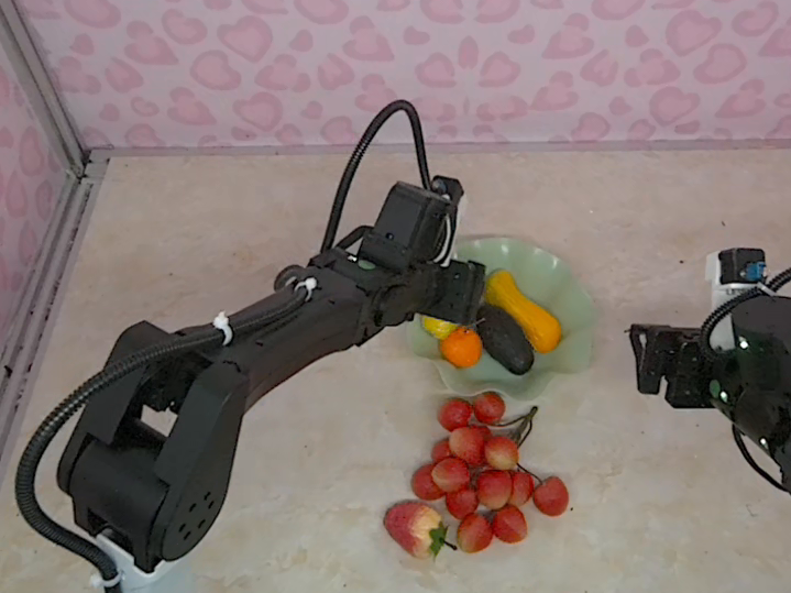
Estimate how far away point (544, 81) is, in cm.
118.0
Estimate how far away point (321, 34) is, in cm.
111.7
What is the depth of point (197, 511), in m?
0.52
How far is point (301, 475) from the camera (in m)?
0.92
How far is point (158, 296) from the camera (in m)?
1.09
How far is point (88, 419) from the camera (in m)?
0.53
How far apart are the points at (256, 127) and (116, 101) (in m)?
0.20
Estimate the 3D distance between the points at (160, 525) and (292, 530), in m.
0.41
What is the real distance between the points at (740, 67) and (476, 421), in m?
0.64
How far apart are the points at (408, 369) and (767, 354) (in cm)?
48.1
